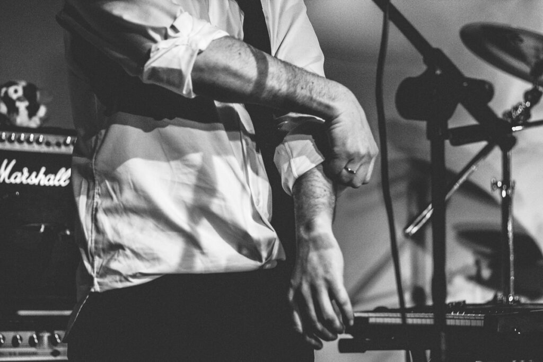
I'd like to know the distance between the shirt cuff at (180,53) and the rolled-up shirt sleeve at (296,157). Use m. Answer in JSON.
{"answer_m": 0.32}
